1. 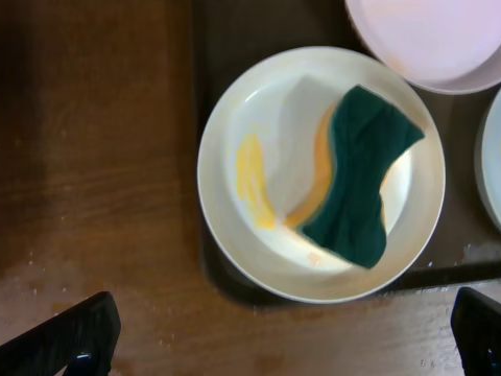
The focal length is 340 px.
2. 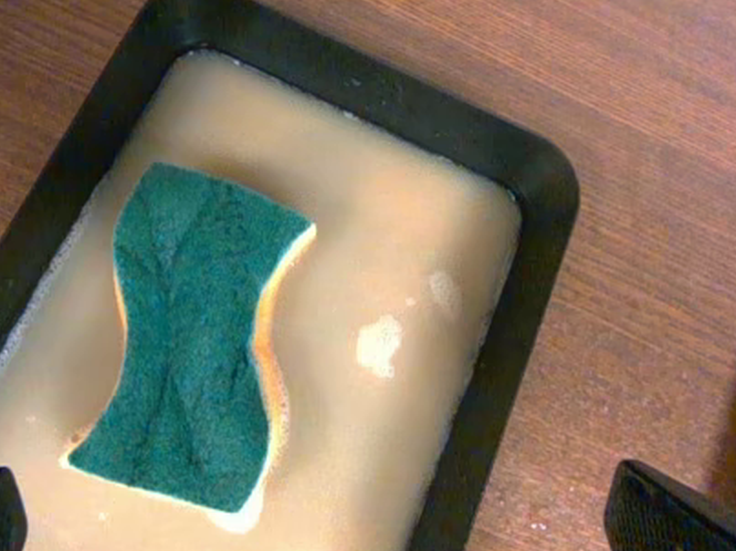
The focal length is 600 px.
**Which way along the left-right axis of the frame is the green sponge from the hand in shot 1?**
Right.

